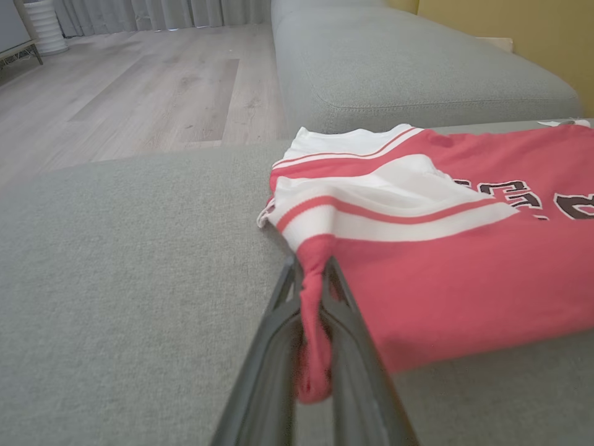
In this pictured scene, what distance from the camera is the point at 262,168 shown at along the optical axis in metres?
0.30

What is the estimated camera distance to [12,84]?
1.91 meters

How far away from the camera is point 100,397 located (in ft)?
0.47

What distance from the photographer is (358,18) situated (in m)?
0.94

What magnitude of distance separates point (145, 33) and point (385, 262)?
12.139 feet

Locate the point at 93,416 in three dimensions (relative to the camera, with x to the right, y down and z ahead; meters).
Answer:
(-0.094, 0.090, 0.136)

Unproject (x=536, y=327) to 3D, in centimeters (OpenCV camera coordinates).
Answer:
(11.0, 4.8, 12.9)

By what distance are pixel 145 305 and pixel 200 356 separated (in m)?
0.05

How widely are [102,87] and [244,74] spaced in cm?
80.1

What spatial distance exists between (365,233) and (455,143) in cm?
18.8

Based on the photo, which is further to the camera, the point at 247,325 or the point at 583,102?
the point at 583,102

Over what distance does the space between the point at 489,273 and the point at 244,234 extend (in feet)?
0.51

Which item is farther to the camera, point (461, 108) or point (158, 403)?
point (461, 108)

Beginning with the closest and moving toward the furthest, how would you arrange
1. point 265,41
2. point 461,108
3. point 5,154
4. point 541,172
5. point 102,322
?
point 102,322, point 541,172, point 461,108, point 5,154, point 265,41

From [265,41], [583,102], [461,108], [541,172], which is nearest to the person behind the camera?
[541,172]

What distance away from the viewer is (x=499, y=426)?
0.12 m

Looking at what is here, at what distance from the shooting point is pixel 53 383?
14.9 cm

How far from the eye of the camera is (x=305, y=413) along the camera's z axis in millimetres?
128

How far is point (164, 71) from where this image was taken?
1.95m

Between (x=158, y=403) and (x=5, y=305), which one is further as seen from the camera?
(x=5, y=305)

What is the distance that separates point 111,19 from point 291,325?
406.2 cm

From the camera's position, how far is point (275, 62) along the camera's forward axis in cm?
197.7

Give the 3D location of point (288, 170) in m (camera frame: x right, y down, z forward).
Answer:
(-0.007, -0.046, 0.267)
